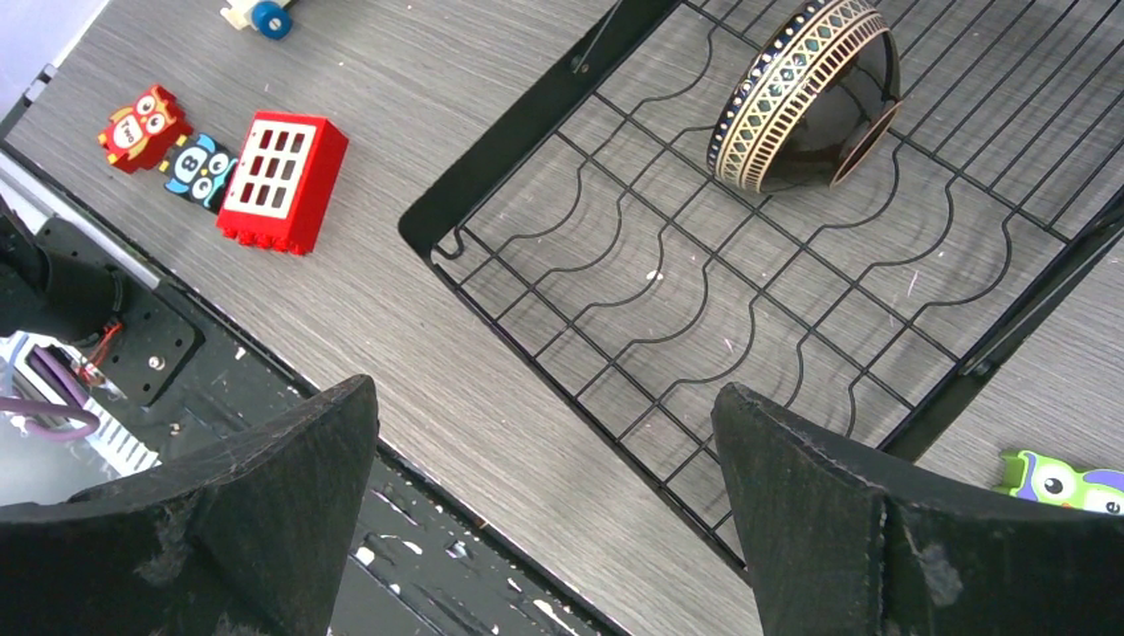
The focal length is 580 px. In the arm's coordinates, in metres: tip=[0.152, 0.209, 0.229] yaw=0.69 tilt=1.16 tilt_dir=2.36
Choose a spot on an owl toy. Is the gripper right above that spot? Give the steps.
Owl toy: at (1039, 477)
Going straight down, the gripper lands at: (618, 442)
Error right in the image ≈ 0.214 m
Error up in the image ≈ -0.019 m
Image right, in the arm's axes = (cos(yaw), sin(yaw)) = (cos(0.69), sin(0.69)) = (0.771, 0.637)
Image up, in the arm's axes = (-sin(yaw), cos(yaw)) = (-0.637, 0.771)
Move = error right × image right + error up × image up = 0.214 × (0.771, 0.637) + (-0.019) × (-0.637, 0.771) = (0.177, 0.122) m
Target = tip + move = (0.152, 0.209) + (0.177, 0.122) = (0.329, 0.331) m
Distance to move = √(0.177² + 0.122²) = 0.215 m
Lined up (within 0.02 m)? 0.215 ≥ 0.02, so no
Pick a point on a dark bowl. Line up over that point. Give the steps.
Dark bowl: at (809, 111)
Going straight down, the gripper lands at: (618, 442)
Error right in the image ≈ 0.103 m
Error up in the image ≈ 0.148 m
Image right, in the arm's axes = (cos(yaw), sin(yaw)) = (cos(0.69), sin(0.69)) = (0.771, 0.637)
Image up, in the arm's axes = (-sin(yaw), cos(yaw)) = (-0.637, 0.771)
Move = error right × image right + error up × image up = 0.103 × (0.771, 0.637) + 0.148 × (-0.637, 0.771) = (-0.015, 0.180) m
Target = tip + move = (0.152, 0.209) + (-0.015, 0.180) = (0.137, 0.389) m
Distance to move = √((-0.015)² + 0.180²) = 0.181 m
Lined up to begin with (within 0.02 m)? 0.181 ≥ 0.02, so no
